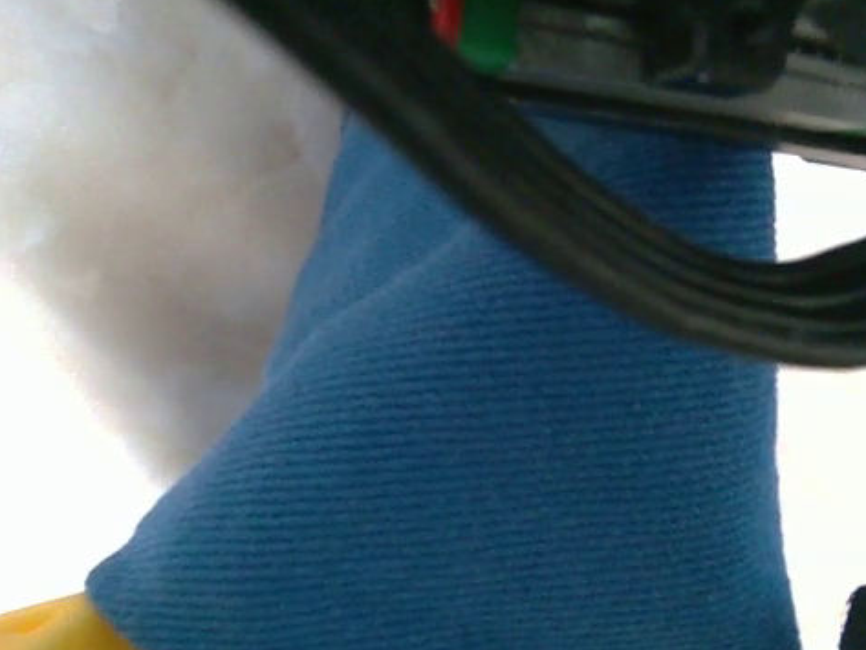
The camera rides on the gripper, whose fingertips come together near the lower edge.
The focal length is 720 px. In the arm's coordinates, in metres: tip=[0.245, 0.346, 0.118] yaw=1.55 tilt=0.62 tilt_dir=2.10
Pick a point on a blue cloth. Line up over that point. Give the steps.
Blue cloth: pixel (476, 552)
Going straight down, the gripper lands at: (499, 626)
Gap right in the picture ≈ -0.007 m
Gap up in the picture ≈ 0.015 m
Picture right, in the arm's axes = (cos(yaw), sin(yaw)) = (cos(1.55), sin(1.55)) = (0.021, 1.000)
Picture up, in the arm's axes = (-sin(yaw), cos(yaw)) = (-1.000, 0.021)
Move = gap right * picture right + gap up * picture up = -0.007 * (0.021, 1.000) + 0.015 * (-1.000, 0.021) = (-0.015, -0.007) m
Target = tip + move = (0.245, 0.346) + (-0.015, -0.007) = (0.230, 0.339) m
Length of the move = sqrt((-0.015)^2 + (-0.007)^2) = 0.017 m
Lined up before the move (within 0.02 m)? 0.017 < 0.02, so yes
